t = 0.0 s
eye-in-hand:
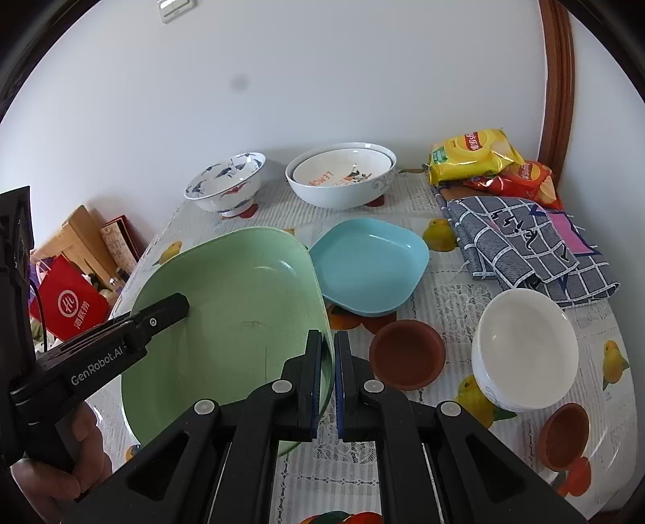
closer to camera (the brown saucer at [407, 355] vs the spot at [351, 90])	The brown saucer at [407, 355].
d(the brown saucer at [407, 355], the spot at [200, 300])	18.9 centimetres.
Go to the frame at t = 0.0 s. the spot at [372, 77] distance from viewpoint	36.8 centimetres.
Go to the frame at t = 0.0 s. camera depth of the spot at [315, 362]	9.1 centimetres.
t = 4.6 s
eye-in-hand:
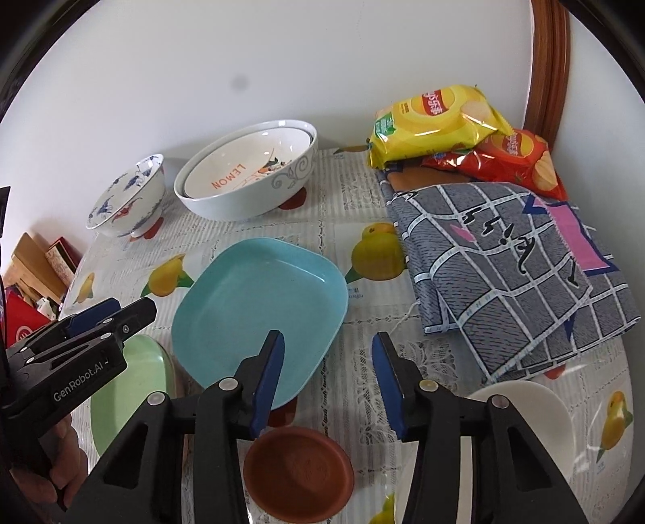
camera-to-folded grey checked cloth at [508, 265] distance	17.1 centimetres.
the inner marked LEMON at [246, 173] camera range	33.9 centimetres.
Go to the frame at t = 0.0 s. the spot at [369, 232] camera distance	34.5 centimetres.
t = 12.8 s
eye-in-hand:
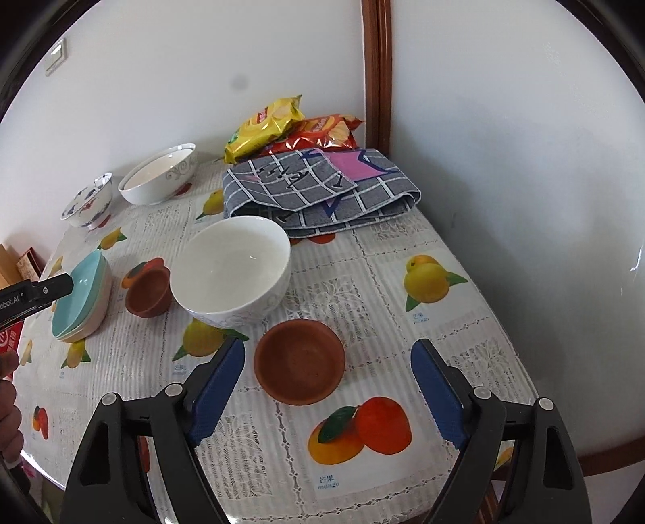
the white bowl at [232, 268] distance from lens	25.5 centimetres.
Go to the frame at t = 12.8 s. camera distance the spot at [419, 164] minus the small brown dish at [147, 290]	23.9 centimetres.
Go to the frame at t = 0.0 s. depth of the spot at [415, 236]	30.7 centimetres.
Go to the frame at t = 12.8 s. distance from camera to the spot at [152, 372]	19.9 centimetres.
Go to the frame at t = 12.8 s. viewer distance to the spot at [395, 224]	31.8 centimetres.
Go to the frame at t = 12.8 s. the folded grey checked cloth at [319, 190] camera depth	33.0 centimetres.
